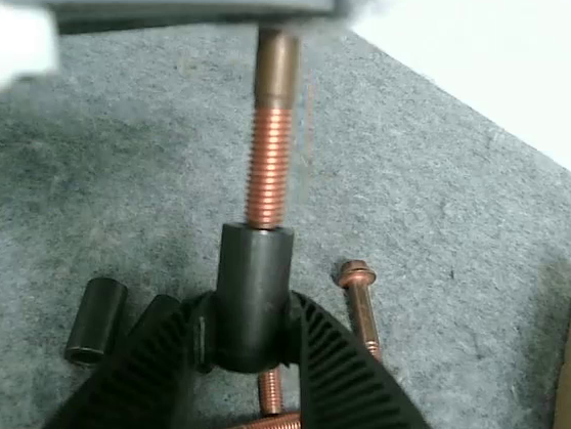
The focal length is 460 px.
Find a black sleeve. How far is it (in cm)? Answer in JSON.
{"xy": [254, 295], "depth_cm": 11.7}
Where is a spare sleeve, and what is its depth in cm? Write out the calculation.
Location: (95, 320)
Edge pixels: (85, 365), (113, 279)
Span in pixels = √((113 - 85)² + (365 - 279)²) = 90 px
Physical span ≈ 3.6 cm
Depth = focal length × physical span / span in pixels = 460 × 3.6 / 90 = 18.4 cm
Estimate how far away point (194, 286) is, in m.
0.23
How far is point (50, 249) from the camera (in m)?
0.22
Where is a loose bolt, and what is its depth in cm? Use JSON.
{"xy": [360, 303], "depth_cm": 23.5}
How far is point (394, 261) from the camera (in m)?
0.28
